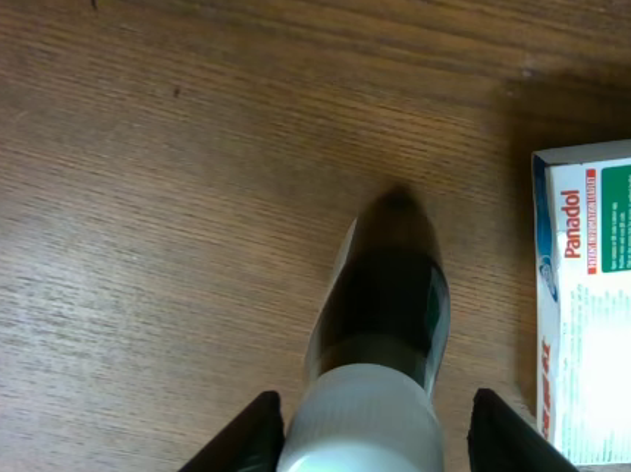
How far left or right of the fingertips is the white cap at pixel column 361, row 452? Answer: 0.1 in left
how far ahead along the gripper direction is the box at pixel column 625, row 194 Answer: 2.6 in
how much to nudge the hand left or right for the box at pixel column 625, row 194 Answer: 2.9 in right
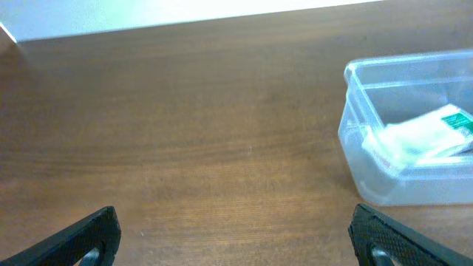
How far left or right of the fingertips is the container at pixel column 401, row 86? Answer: 7.4 in right
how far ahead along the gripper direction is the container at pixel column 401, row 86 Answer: 7.8 in
